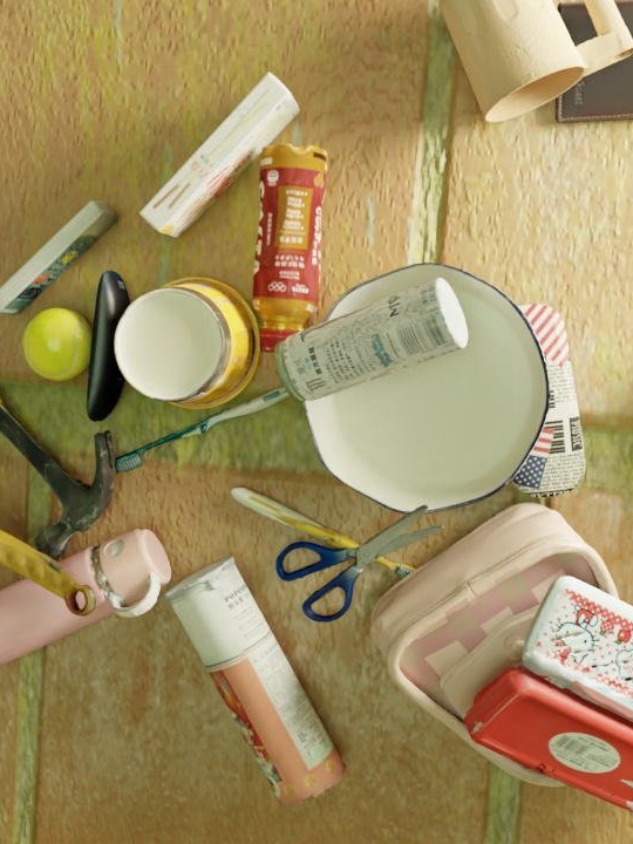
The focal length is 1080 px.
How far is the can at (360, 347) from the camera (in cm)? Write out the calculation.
Edge pixels: (281, 381), (462, 309)
Real span parallel to the image plane ~ 15.6 cm
Span in the image = sqrt((462 - 281)**2 + (381 - 309)**2) = 195 px
Depth = focal length * real span / span in the image = 1080 * 15.6 / 195 = 86.4 cm
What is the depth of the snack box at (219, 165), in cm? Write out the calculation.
Edge pixels: (287, 88), (156, 230)
Real span parallel to the image plane ~ 16.4 cm
Span in the image = sqrt((287 - 156)**2 + (230 - 88)**2) = 193 px
Depth = focal length * real span / span in the image = 1080 * 16.4 / 193 = 91.8 cm
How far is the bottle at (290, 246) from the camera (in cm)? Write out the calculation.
Edge pixels: (283, 144), (272, 351)
Real span parallel to the image plane ~ 17.8 cm
Span in the image = sqrt((283 - 272)**2 + (351 - 144)**2) = 207 px
Depth = focal length * real span / span in the image = 1080 * 17.8 / 207 = 92.9 cm
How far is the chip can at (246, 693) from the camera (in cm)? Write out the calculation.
Edge pixels: (194, 572), (318, 796)
Real span parallel to the image plane ~ 22.7 cm
Span in the image = sqrt((318 - 194)**2 + (796 - 572)**2) = 256 px
Depth = focal length * real span / span in the image = 1080 * 22.7 / 256 = 95.8 cm
